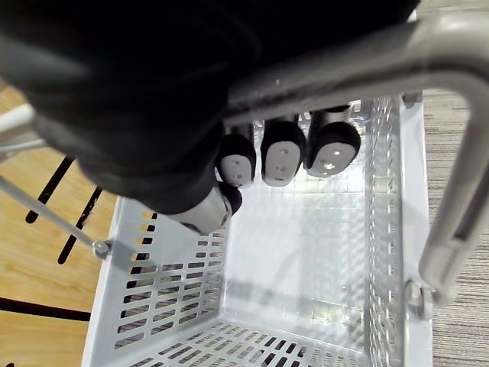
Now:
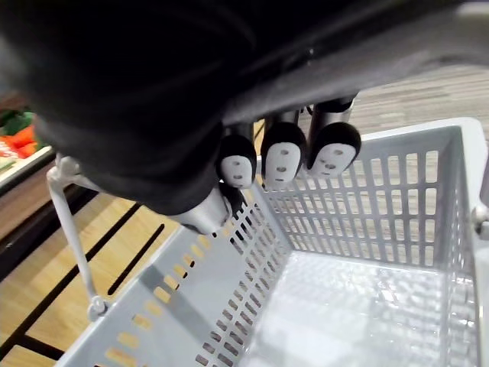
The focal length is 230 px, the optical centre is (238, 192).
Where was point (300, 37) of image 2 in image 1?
on the gripper
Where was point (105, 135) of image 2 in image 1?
on the gripper
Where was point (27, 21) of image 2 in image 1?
on the gripper
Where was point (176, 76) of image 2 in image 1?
on the gripper
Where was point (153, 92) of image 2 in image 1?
on the gripper
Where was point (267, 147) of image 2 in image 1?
on the gripper
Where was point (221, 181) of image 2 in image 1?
on the gripper
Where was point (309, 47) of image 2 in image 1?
on the gripper
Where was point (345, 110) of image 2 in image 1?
on the gripper
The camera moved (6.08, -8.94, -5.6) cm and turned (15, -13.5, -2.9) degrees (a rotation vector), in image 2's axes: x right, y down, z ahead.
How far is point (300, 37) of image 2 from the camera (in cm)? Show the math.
Match in image 1: it moves with the camera, so can't triangulate
Depth by eye ≈ 4.9 cm
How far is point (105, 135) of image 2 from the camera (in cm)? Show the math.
Match in image 1: it moves with the camera, so can't triangulate
Depth by eye ≈ 5.5 cm
